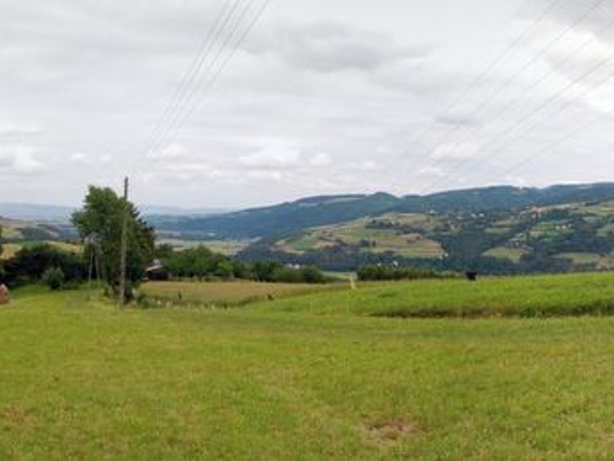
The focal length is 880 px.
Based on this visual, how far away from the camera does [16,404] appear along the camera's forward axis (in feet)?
56.6

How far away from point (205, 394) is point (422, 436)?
531 centimetres

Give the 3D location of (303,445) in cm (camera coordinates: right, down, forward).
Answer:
(-11, 354, 1477)

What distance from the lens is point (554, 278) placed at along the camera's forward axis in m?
46.0

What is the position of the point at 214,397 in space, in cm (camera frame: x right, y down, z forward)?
(-197, 351, 1850)

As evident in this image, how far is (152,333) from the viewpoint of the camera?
32460 mm

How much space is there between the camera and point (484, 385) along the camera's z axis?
19.0 metres

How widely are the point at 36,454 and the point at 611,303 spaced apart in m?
28.6

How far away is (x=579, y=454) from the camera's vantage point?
14.0 metres

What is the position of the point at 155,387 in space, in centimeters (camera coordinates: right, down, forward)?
(-342, 354, 1968)

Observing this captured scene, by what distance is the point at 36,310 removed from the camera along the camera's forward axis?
4921 centimetres

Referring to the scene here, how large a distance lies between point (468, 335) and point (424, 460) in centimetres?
1557

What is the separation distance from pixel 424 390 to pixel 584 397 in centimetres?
301

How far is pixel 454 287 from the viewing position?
4606cm

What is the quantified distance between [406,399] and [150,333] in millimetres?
16362

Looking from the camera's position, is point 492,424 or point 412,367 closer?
point 492,424

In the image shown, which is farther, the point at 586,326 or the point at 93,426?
the point at 586,326

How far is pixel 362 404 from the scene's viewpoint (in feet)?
58.3

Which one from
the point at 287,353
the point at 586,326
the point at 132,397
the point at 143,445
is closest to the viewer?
the point at 143,445

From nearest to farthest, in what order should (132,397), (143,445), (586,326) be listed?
(143,445), (132,397), (586,326)

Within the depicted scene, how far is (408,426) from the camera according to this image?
53.3 feet

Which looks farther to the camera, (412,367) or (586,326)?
(586,326)

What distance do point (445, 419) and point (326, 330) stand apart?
57.1ft
